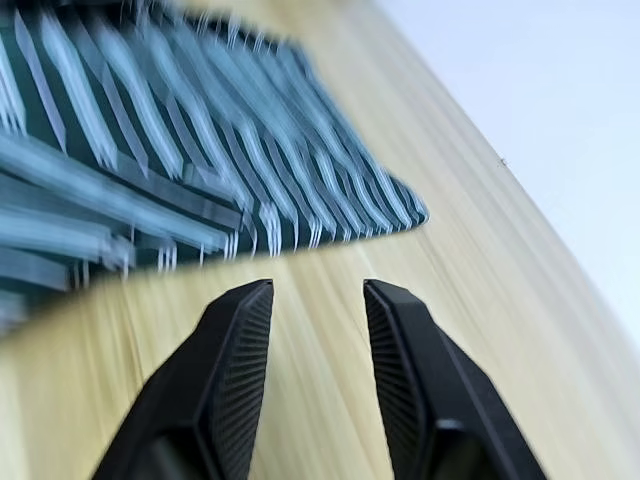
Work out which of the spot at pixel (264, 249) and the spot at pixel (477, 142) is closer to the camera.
spot at pixel (264, 249)

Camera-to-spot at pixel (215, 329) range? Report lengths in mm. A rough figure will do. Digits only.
68

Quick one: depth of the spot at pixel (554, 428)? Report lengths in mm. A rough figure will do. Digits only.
256

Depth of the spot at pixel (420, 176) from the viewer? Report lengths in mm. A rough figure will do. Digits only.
384

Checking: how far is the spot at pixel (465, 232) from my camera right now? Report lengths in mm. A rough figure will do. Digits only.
368

